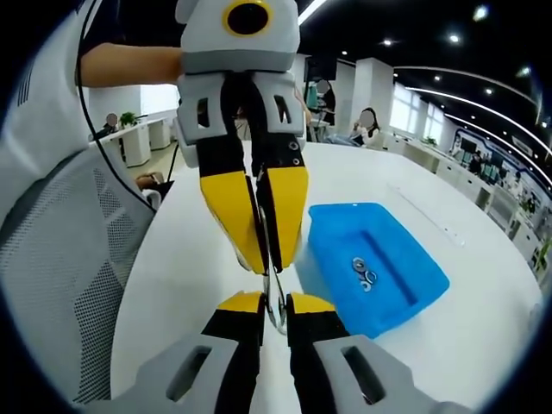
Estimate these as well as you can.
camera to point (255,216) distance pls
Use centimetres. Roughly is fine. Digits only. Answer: 8
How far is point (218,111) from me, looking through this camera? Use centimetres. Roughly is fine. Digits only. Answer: 9
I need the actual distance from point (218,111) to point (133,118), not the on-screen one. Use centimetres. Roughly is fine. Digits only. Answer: 406
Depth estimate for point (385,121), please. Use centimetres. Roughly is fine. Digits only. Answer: 345
